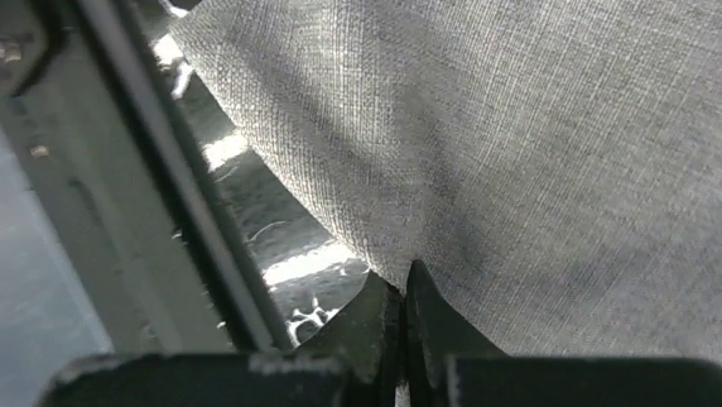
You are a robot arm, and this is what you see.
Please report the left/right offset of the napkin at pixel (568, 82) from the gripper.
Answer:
From here, 0.041 m right.
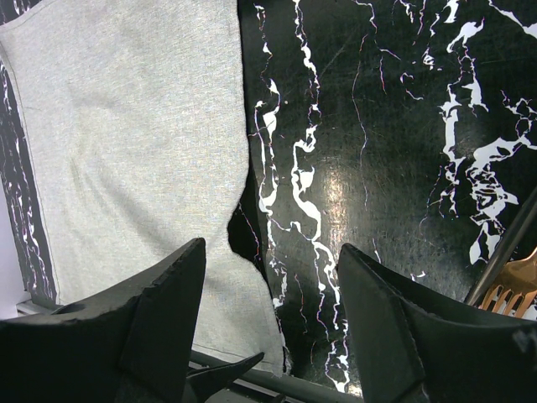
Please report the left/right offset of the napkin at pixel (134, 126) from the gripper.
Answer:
From here, 0.166 m left.
